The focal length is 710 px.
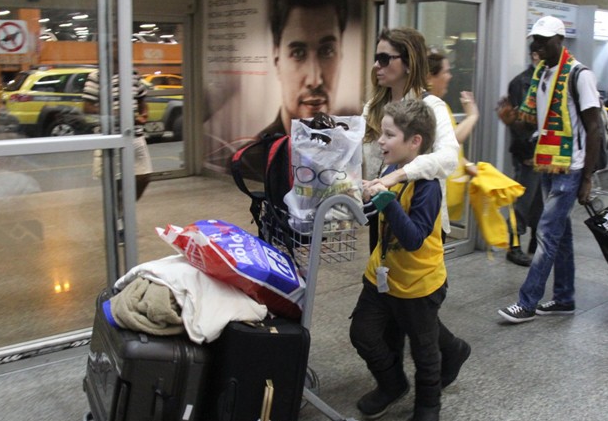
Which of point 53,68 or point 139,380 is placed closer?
point 139,380

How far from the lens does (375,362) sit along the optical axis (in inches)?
130

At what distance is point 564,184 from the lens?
4.57 metres

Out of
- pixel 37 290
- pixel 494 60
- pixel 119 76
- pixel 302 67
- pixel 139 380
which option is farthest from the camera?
pixel 302 67

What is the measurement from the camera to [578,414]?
139 inches

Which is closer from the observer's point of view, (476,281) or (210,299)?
(210,299)

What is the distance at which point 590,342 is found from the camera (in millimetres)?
4419

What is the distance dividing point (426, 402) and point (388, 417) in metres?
0.30

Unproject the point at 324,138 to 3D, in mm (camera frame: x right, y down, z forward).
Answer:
(77, -272, 2683)

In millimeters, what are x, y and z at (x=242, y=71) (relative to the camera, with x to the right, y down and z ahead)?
(-879, -1987, 10165)

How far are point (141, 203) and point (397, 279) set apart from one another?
5969 mm

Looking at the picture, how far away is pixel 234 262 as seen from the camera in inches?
101

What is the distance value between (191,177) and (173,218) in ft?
9.37

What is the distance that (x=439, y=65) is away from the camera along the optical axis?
428cm

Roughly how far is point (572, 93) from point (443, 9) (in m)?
1.93

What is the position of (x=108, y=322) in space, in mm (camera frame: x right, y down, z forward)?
(-731, 419, 2661)

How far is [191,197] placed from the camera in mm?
9119

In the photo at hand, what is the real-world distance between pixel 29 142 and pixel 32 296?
148 centimetres

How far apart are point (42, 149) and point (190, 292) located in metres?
1.67

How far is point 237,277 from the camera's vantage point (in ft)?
8.51

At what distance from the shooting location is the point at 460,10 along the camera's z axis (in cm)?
613

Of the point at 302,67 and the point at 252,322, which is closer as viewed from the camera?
the point at 252,322

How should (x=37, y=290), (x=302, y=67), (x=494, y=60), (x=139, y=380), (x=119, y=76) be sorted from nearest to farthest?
(x=139, y=380), (x=119, y=76), (x=37, y=290), (x=494, y=60), (x=302, y=67)
